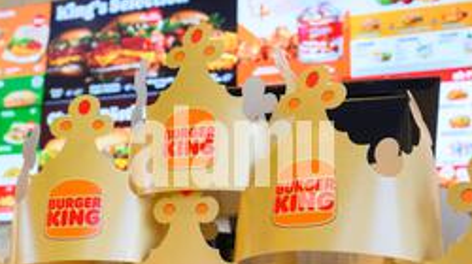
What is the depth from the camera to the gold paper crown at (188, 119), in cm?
63.0
